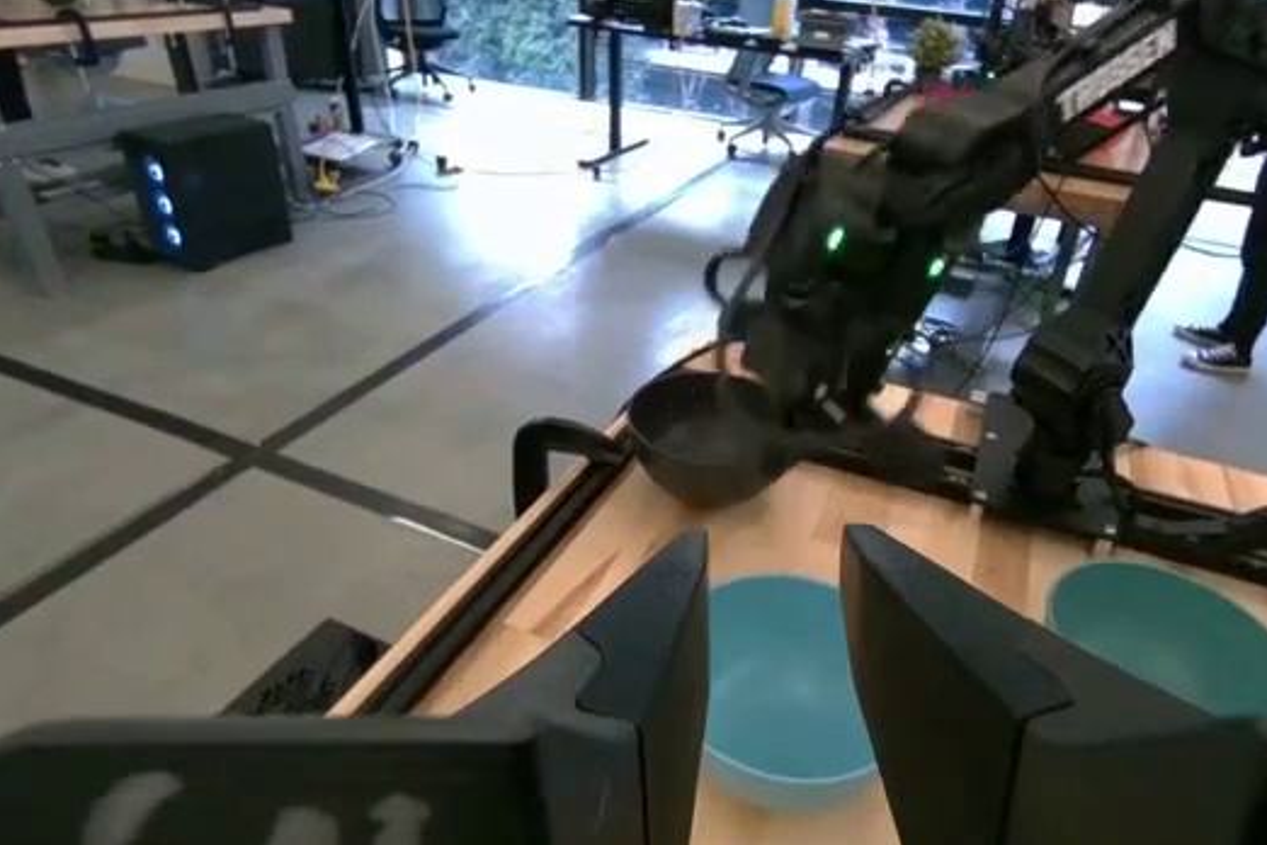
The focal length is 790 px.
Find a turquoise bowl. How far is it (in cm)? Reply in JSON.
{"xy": [785, 746], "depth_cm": 47.9}
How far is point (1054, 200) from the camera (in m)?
1.71
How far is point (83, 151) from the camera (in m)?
3.19
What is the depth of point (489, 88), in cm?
539.7
